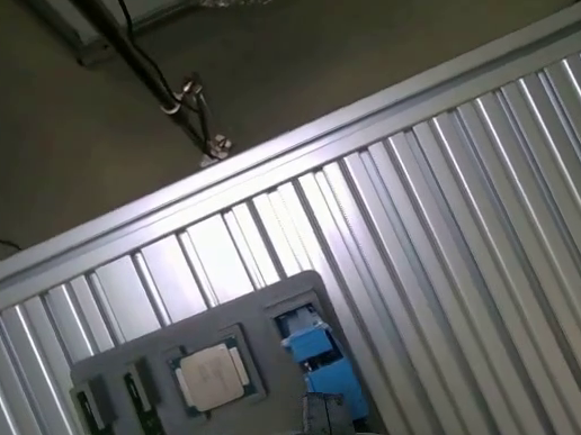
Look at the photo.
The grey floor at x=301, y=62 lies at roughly 47 in from the camera.
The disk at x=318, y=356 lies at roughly 7 in from the camera.
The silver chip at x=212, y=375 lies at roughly 12 in from the camera.
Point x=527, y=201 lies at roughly 14 in from the camera.
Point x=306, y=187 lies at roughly 14 in from the camera.
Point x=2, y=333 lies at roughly 13 in from the camera.
